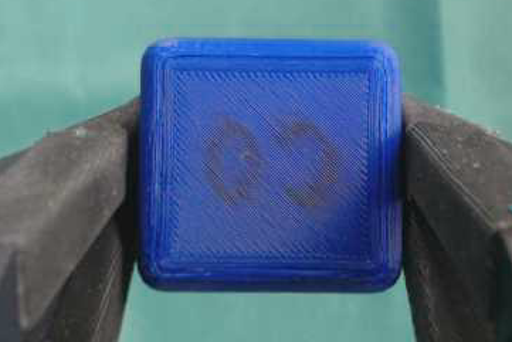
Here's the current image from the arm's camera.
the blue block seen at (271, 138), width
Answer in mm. Roughly 41 mm.
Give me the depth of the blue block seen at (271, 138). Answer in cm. 14.6 cm.
